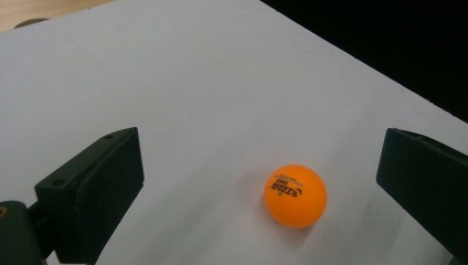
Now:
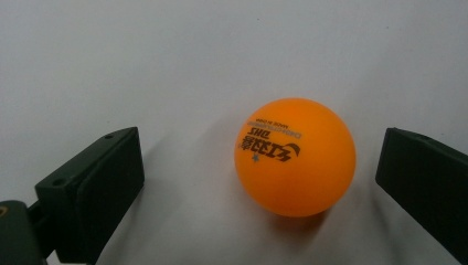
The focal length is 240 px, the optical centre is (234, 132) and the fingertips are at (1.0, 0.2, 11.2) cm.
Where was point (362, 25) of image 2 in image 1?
[335, 117]
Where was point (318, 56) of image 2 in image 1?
[308, 135]
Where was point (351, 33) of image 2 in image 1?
[328, 121]
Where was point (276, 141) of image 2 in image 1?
[291, 186]
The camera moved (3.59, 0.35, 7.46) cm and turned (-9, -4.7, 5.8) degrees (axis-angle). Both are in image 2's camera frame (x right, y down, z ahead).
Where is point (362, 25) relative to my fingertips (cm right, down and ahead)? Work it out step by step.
In image 1: (335, 117)
Lens distortion: small
With the camera's turn undone = (335, 117) rotated by (9, 4.7, -5.8) degrees = (358, 65)
Parallax in y = 65 − 25 = 40 px
Pixels from centre = 65 − 132 = -67 px
Depth = (focal length × move down − pixels from centre × move ahead) / parallax = (240 × 0.35 − (-67) × 7.46) / 40 = (84 − (-499.82)) / 40 = 583.82 / 40 = 14.6 cm
Right of the camera = (x − centre x) × depth / focal length = (362 − 234) × 14.6 / 240 = 7.8 cm
Down from the camera = (y − centre y) × depth / focal length = (25 − 132) × 14.6 / 240 = -6.5 cm
From the fingertips = (right, down, depth) − fingertips = (7.8, -6.5, 14.6) − (1.0, 0.2, 11.2) = (6.8, -6.7, 3.4) cm
Is that point where the fingertips would close? no
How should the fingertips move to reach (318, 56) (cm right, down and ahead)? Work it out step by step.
In image 1: (308, 135)
Lens distortion: small
With the camera's turn undone = (308, 135) rotated by (9, 4.7, -5.8) degrees = (329, 88)
Parallax in y = 88 − 56 = 32 px
Pixels from centre = 88 − 132 = -44 px
Depth = (focal length × move down − pixels from centre × move ahead) / parallax = (240 × 0.35 − (-44) × 7.46) / 32 = (84 − (-328.24)) / 32 = 412.24 / 32 = 12.9 cm
Right of the camera = (x − centre x) × depth / focal length = (318 − 234) × 12.9 / 240 = 4.5 cm
Down from the camera = (y − centre y) × depth / focal length = (56 − 132) × 12.9 / 240 = -4.1 cm
From the fingertips = (right, down, depth) − fingertips = (4.5, -4.1, 12.9) − (1.0, 0.2, 11.2) = (3.5, -4.3, 1.7) cm
Is that point where the fingertips would close? no
